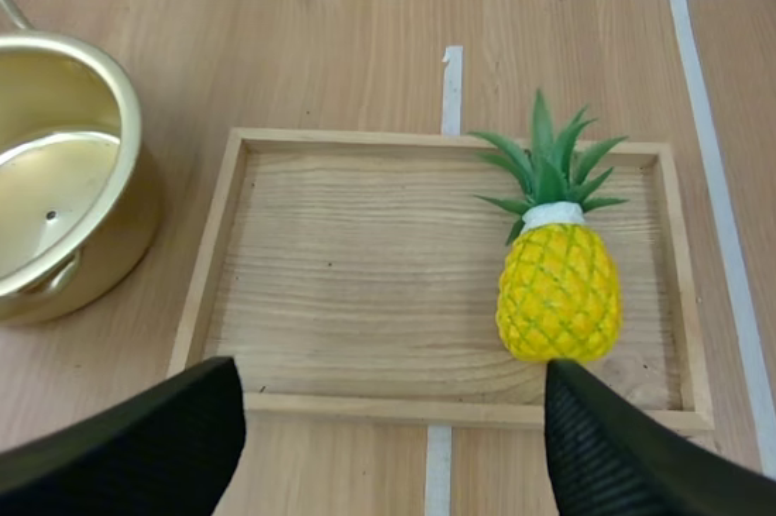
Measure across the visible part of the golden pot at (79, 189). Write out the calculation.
Physical size ≈ 13.9 cm
Edge pixels: (80, 41), (80, 306)
Size in pixels = 306 − 41 = 265 px
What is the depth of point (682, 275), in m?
0.28
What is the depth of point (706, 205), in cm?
32.6
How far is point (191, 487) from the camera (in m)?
0.10
